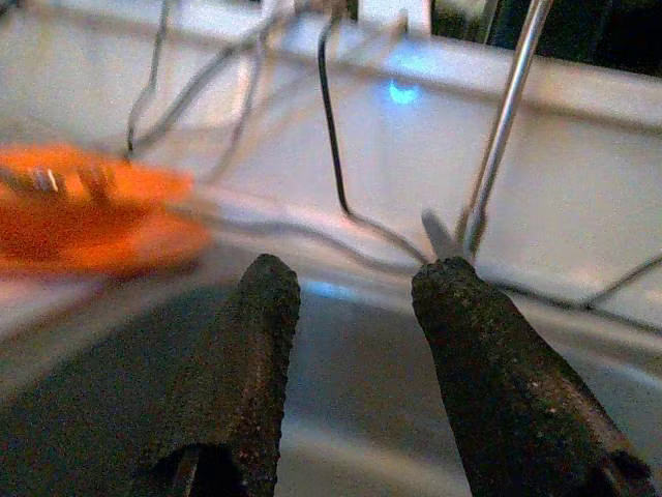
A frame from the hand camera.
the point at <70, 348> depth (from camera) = 23.0 cm.
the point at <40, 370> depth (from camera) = 21.1 cm.
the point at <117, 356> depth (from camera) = 26.8 cm.
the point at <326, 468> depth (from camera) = 39.2 cm.
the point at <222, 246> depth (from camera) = 41.9 cm.
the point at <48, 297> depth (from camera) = 26.6 cm.
